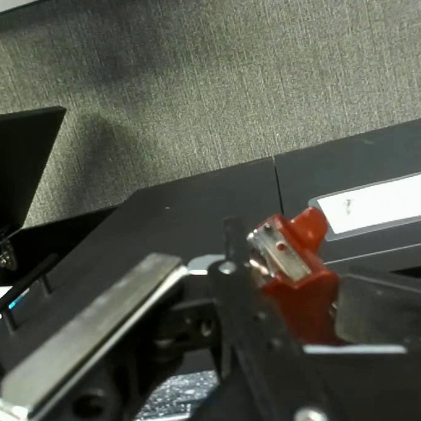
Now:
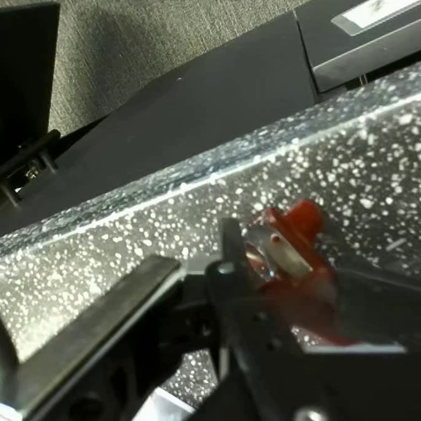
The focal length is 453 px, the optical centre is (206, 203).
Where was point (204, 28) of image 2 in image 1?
[191, 151]
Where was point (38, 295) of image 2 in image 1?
out of view
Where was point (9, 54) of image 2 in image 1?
[11, 151]
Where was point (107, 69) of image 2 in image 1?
[95, 168]
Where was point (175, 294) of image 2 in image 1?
on the gripper
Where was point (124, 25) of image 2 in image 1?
[119, 135]
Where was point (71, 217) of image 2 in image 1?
hidden
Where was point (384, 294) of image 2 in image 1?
on the gripper
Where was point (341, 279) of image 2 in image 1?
on the gripper
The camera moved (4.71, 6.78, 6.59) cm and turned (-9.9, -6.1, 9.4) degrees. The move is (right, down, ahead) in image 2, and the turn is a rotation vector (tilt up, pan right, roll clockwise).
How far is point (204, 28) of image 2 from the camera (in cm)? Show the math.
Same point in image 1: (191, 151)
Lens distortion: small
Corrected for the turn = (191, 151) rotated by (9.9, 6.1, -9.4) degrees = (224, 69)
Disparity in y = 69 - 28 = 41 px
Pixels from centre = 69 - 203 = -134 px
Depth = (focal length * move down - pixels from centre * move ahead) / disparity = (453 * 6.78 - (-134) * 6.59) / 41 = (3071.34 - (-883.06)) / 41 = 3954.4 / 41 = 96.4 cm
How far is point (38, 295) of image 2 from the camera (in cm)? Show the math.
Same point in image 1: out of view, so can't triangulate
Depth ~ 22.5 cm
